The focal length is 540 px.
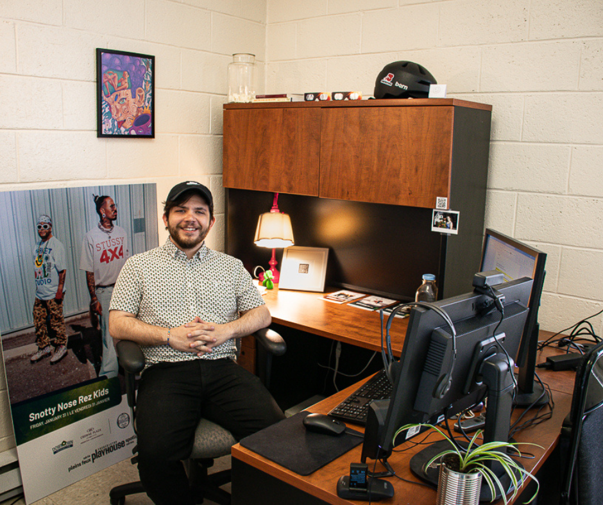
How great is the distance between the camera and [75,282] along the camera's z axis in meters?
2.52

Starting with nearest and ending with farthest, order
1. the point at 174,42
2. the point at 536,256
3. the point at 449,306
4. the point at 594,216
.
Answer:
the point at 449,306, the point at 536,256, the point at 594,216, the point at 174,42

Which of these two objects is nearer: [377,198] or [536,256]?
[536,256]

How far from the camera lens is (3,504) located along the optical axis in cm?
235

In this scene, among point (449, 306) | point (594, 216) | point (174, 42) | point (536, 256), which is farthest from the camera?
point (174, 42)

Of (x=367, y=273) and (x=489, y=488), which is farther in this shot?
(x=367, y=273)

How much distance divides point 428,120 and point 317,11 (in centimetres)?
123

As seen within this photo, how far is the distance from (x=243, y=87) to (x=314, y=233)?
913 mm

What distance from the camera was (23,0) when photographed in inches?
87.4

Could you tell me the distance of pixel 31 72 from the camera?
229 centimetres

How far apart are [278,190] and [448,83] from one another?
0.98m

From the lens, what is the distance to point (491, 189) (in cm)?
254

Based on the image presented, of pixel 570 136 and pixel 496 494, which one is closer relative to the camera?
pixel 496 494

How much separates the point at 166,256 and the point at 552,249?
169 centimetres

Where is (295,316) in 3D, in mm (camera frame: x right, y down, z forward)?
(-28, 294, 2504)

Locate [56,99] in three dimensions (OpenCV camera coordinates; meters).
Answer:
(-1.07, -0.67, 2.38)

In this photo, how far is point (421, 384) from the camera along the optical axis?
118cm

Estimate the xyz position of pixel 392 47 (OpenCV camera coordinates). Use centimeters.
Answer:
(47, -105, 277)

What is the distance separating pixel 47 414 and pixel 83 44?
5.48 feet

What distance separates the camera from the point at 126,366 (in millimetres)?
1903

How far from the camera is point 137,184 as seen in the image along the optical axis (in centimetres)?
274

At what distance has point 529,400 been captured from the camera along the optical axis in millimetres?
1686

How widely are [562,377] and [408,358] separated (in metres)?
1.08
